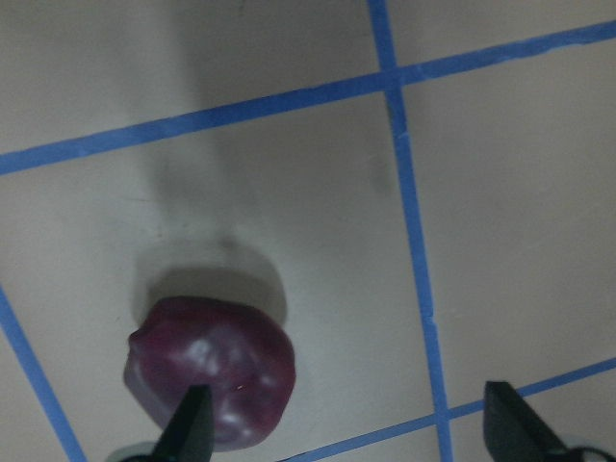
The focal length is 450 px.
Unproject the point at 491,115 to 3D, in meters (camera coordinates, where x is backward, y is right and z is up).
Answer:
(-0.249, 0.100, 0.065)

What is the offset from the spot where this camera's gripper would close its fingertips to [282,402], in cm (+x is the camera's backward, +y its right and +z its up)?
(-8.8, -2.8, -3.8)

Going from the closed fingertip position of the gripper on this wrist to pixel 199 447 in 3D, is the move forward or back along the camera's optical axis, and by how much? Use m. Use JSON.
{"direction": "back", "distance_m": 0.030}

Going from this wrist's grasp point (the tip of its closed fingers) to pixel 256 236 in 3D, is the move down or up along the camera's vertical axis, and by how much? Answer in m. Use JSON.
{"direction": "up", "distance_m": 0.055}

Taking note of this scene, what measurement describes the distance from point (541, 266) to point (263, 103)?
7.97 inches

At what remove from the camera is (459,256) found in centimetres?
27.5

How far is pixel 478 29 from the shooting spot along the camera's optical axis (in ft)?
0.768

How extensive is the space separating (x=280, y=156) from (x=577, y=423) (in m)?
0.303

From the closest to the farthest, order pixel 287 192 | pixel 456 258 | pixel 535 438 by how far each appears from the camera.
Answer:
pixel 535 438, pixel 287 192, pixel 456 258

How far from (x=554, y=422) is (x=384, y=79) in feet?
0.927

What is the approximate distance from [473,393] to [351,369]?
9.2 cm

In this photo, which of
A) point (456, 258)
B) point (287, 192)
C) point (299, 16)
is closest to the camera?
point (299, 16)

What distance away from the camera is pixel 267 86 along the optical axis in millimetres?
228

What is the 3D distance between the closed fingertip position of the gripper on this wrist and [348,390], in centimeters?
14.5

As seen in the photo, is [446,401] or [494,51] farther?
[446,401]

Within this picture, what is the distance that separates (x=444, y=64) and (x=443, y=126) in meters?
0.032

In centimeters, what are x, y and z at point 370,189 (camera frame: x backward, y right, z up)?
(-25.3, 3.3, 2.3)

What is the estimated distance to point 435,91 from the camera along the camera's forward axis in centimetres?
24.1

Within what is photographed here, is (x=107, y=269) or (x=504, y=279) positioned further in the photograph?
(x=504, y=279)

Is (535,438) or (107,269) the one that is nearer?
(535,438)

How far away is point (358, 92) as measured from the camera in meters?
0.235

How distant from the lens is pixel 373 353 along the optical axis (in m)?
0.290

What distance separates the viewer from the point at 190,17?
214 millimetres

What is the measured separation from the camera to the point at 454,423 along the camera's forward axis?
0.318 meters

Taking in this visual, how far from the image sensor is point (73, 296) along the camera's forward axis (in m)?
0.250

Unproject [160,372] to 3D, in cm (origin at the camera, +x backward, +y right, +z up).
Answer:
(-22.9, -7.8, -7.4)

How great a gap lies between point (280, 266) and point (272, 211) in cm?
3.4
